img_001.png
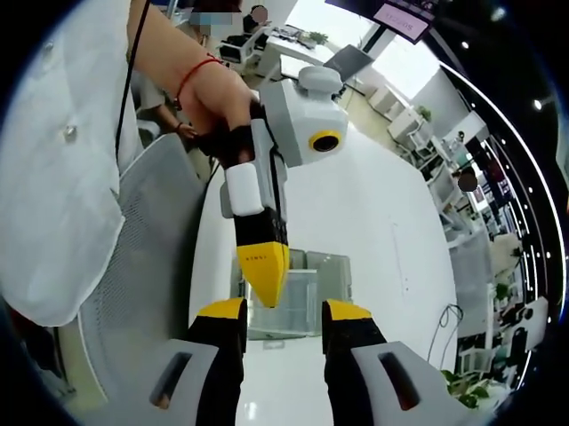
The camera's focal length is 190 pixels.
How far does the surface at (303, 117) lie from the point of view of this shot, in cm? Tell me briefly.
11.8 centimetres or so.

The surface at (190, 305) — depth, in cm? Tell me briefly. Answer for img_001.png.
Depth: 25.7 centimetres.

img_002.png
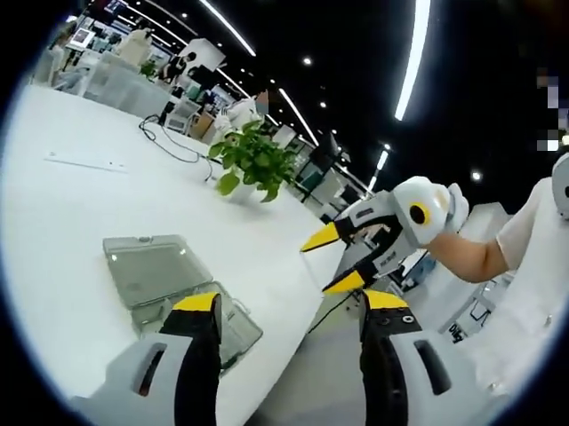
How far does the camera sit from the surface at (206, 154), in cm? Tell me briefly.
It's roughly 97.7 centimetres from the lens.

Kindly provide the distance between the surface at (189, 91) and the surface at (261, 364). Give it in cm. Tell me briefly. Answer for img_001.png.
39.1 centimetres or so.

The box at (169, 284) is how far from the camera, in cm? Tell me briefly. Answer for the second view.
Depth: 21.5 centimetres.

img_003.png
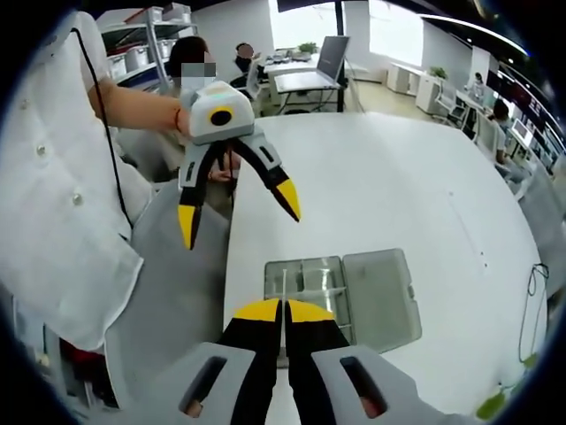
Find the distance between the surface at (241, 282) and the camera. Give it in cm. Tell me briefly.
About 30.3 centimetres.

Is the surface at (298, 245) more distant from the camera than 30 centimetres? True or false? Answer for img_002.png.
True

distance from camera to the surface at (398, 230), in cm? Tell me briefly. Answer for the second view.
Maybe 20.6 centimetres.

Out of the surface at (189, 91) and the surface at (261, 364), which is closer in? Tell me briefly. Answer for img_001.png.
That's the surface at (189, 91).

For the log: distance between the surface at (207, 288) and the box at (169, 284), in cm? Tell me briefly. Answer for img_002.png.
Roughly 6.1 centimetres.

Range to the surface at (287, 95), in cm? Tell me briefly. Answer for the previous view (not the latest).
Depth: 458.4 centimetres.

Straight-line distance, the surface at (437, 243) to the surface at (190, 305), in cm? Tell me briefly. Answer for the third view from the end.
My estimate is 100.4 centimetres.

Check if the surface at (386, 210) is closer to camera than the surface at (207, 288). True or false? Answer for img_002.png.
True

